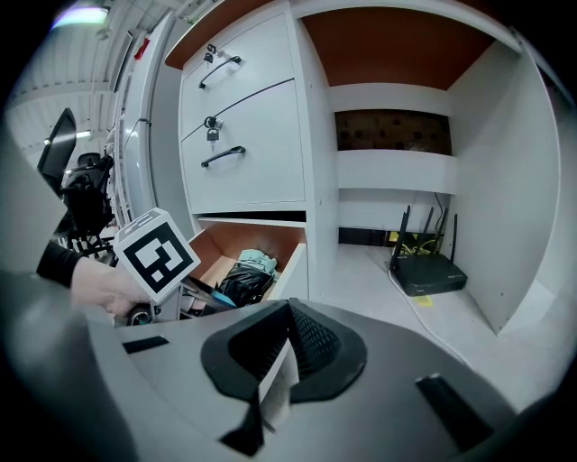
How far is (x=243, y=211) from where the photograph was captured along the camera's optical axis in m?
0.226

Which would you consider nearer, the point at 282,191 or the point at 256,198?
the point at 282,191

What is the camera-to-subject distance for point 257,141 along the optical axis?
0.174 m

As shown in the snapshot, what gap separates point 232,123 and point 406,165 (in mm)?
557

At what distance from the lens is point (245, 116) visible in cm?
16.7

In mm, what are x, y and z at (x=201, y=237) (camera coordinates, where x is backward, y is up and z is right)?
(-313, -17, -224)

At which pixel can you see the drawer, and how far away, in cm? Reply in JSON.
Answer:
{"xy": [292, 271], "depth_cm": 16.9}

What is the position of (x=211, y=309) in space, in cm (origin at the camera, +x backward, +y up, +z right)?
(-14.6, -10.1, -10.0)

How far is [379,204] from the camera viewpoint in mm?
541

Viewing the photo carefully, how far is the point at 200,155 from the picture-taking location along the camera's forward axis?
22.9 centimetres

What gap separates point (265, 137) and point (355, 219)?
564mm

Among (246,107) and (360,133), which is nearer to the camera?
(246,107)

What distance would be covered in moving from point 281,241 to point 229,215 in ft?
0.428

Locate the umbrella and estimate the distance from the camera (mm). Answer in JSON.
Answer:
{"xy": [243, 281], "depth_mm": 193}

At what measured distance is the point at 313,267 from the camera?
0.213 m

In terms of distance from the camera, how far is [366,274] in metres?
0.432

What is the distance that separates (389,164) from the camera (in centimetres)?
40.3

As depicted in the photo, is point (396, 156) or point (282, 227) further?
point (396, 156)

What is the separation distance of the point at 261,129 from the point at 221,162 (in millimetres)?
97
